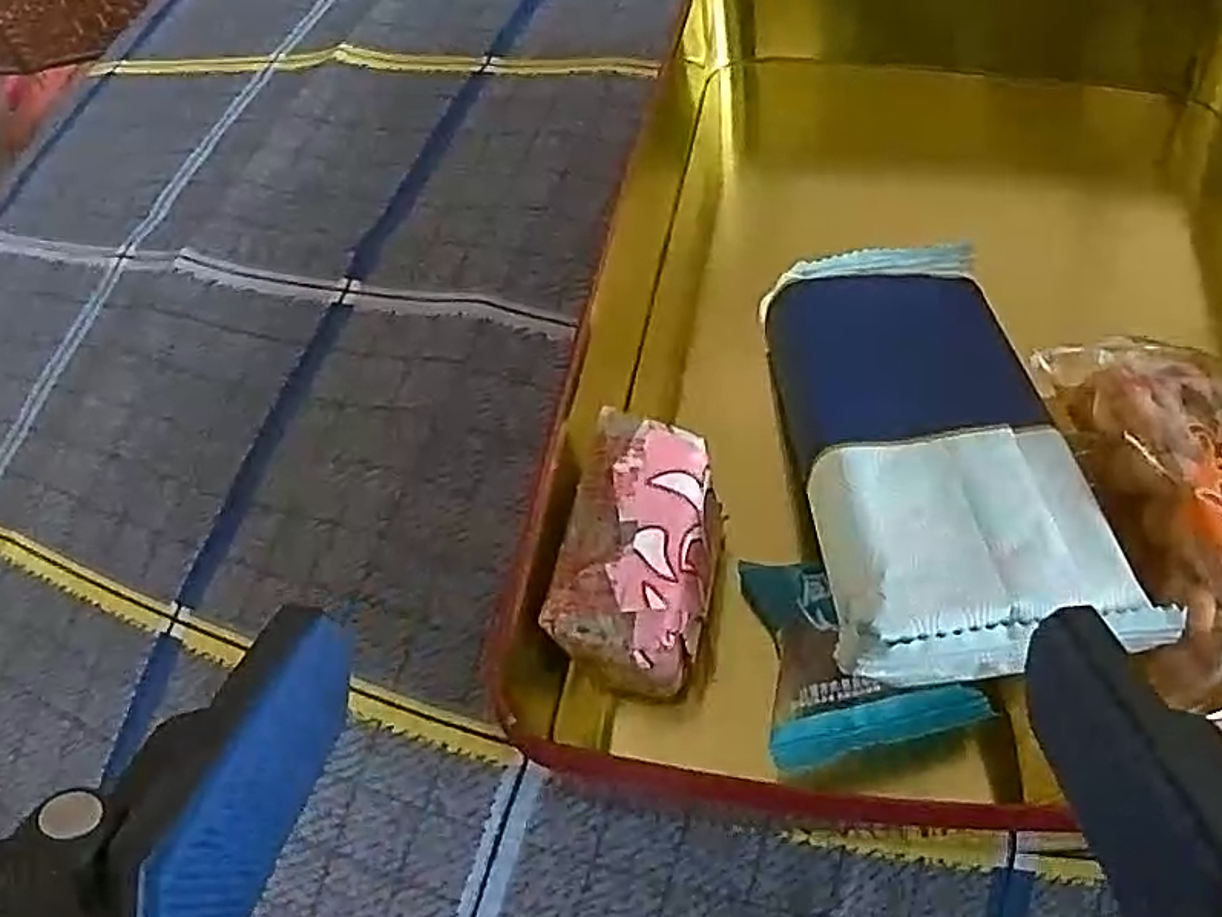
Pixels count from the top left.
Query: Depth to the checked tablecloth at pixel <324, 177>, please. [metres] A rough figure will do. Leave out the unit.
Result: 0.30
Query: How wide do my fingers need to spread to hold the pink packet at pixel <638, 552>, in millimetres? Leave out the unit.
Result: 30
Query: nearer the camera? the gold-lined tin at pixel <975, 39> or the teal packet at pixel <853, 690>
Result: teal packet
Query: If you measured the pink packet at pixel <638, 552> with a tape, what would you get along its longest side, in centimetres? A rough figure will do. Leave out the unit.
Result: 5
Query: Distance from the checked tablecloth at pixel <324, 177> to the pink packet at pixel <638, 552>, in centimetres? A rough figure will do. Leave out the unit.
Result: 20
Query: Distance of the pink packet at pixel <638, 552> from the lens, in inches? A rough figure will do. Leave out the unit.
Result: 7
